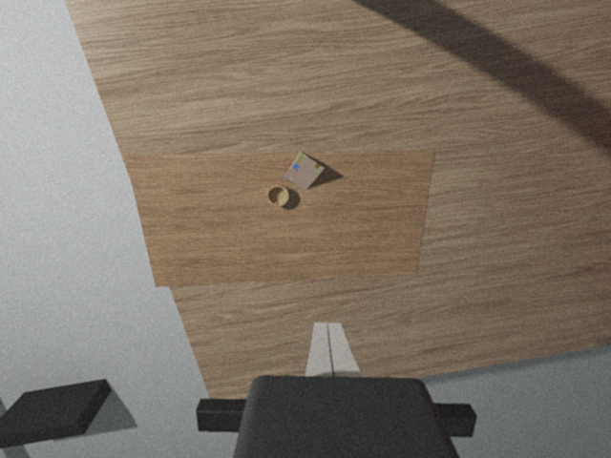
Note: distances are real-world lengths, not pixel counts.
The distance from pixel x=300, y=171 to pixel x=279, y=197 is 6.0 centimetres.
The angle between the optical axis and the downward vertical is 21 degrees.
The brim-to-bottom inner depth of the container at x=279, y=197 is 1.2 centimetres.
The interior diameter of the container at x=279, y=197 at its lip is 3.0 centimetres.
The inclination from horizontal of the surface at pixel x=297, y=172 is 30 degrees.
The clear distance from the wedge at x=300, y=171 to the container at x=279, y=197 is 1.5 centimetres.
